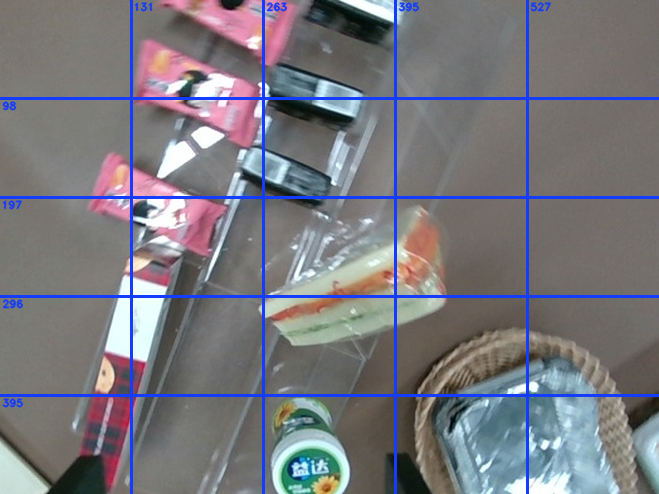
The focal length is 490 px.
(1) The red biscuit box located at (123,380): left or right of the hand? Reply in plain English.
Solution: Hmm, left.
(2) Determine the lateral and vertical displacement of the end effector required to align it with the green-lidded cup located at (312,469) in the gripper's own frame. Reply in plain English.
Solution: 3.2cm right and 9.3cm down should do it.
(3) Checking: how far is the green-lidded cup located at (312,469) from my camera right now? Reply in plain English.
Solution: 33.7cm from the camera.
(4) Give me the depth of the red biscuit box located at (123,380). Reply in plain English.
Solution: I'd say 44.5cm.
